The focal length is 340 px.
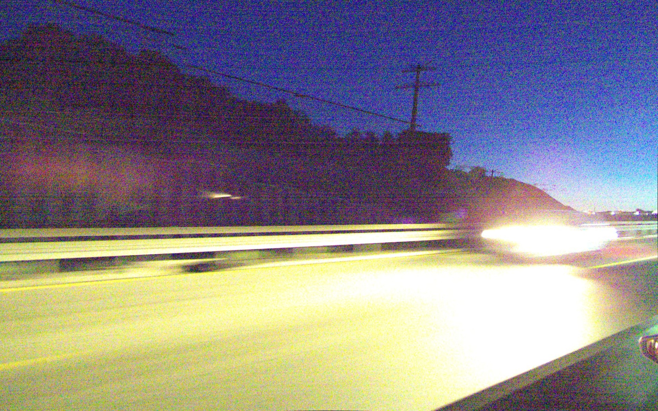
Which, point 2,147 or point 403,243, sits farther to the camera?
point 2,147

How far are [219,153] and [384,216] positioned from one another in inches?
1393

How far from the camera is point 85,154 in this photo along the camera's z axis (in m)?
42.7

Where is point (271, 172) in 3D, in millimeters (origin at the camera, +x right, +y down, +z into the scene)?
(-13139, -7517, 73923)

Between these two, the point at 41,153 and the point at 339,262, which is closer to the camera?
the point at 339,262

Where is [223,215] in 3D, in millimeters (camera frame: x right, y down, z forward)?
(-16479, 1138, 51478)

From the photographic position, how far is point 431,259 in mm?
9896

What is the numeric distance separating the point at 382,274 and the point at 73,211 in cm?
4674

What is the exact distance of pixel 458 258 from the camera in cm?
1016

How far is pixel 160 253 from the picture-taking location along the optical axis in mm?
7101

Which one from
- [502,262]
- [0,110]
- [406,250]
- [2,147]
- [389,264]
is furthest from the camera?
[0,110]

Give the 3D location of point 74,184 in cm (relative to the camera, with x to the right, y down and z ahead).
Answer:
(-3162, -276, 4158)

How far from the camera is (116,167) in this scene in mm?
44609

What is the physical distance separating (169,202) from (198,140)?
20.0 meters

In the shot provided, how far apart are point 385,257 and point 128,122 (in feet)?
211

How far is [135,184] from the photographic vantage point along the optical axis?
150ft

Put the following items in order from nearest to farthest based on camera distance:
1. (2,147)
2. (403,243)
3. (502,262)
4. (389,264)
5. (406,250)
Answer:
(389,264), (502,262), (406,250), (403,243), (2,147)

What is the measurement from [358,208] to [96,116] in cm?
4870

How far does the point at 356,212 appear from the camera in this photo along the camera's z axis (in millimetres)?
66224

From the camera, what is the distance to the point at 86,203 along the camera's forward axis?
1671 inches

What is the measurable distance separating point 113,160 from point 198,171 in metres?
10.7

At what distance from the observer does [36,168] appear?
40.3m
